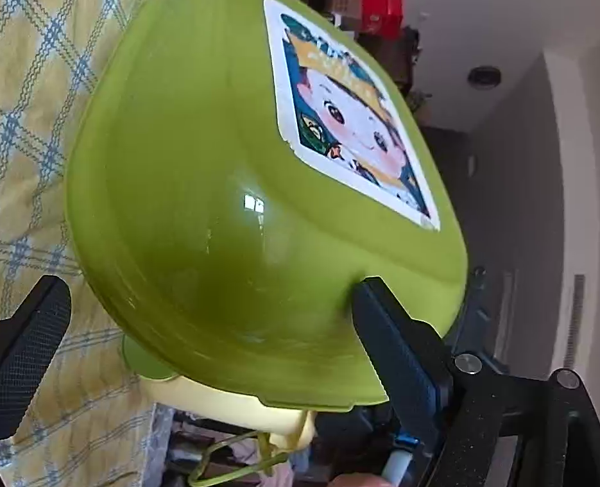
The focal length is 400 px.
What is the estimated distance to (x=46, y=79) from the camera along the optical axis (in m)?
0.11

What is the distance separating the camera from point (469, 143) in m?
3.79

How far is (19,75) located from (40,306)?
0.238 ft

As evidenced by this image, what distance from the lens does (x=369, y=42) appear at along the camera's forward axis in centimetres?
233.0

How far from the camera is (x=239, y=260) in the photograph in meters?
0.10

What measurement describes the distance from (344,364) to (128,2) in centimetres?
18.2

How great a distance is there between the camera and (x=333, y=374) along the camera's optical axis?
0.432ft

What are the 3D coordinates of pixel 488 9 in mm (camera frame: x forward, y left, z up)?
(2073, -1342, 1414)

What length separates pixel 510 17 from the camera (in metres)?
2.09

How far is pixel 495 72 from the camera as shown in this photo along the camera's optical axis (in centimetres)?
274.9

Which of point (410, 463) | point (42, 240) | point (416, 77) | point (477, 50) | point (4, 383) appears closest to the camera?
point (4, 383)

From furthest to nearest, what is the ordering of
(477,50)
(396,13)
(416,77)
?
(416,77) → (477,50) → (396,13)

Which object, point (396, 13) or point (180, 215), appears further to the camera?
point (396, 13)

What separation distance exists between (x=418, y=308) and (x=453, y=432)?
3.04 inches

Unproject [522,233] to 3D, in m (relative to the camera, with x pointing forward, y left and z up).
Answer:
(2.770, -1.764, 0.000)

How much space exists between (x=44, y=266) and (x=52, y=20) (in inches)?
3.65

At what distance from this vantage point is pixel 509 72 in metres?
2.70

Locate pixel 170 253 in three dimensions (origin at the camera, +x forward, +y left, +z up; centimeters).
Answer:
(10.3, 3.5, -0.3)

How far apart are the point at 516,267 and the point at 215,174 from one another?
3.22 m

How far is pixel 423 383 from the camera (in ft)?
0.27

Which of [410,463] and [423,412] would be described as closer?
[423,412]

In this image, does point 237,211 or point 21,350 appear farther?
point 237,211

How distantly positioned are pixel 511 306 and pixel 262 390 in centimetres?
319.1
